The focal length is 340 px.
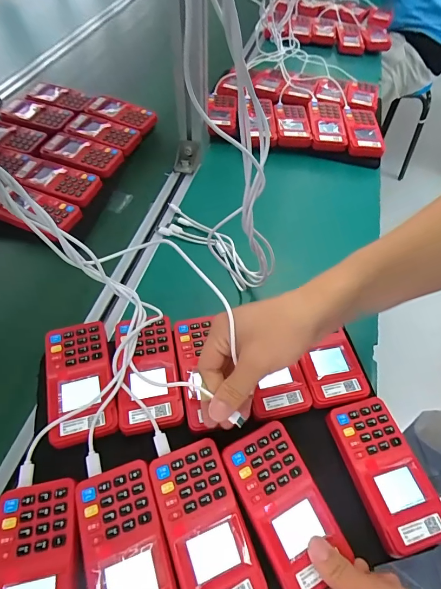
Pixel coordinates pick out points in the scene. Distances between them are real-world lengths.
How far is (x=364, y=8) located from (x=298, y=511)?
117.7 centimetres

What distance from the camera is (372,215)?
2.119 ft

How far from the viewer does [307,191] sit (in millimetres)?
631

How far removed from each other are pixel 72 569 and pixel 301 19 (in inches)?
44.19

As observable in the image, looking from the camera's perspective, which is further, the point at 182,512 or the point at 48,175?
the point at 48,175

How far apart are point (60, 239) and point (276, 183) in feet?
1.451

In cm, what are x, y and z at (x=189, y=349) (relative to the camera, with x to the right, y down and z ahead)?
(-3.3, 5.8, 36.6)

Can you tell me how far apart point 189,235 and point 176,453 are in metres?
0.292

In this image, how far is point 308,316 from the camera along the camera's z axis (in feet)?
0.854

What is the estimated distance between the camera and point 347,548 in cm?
27.3

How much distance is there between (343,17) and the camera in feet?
2.934

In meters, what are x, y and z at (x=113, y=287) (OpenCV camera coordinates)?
(-0.105, -0.006, 0.337)

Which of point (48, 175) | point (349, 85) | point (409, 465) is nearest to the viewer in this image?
point (409, 465)

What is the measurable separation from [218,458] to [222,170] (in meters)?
0.475

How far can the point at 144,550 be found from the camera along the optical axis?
0.264 metres

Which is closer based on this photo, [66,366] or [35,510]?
[35,510]

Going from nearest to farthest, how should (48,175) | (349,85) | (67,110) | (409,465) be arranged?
(409,465) < (48,175) < (67,110) < (349,85)

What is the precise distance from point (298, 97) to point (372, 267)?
1.746 feet

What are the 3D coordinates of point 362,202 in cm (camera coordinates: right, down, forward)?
(26.1, -17.0, 63.3)

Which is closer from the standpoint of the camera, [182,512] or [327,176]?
[182,512]

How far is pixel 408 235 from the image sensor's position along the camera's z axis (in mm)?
289

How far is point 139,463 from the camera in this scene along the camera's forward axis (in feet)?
0.971

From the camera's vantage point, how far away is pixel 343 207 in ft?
2.099
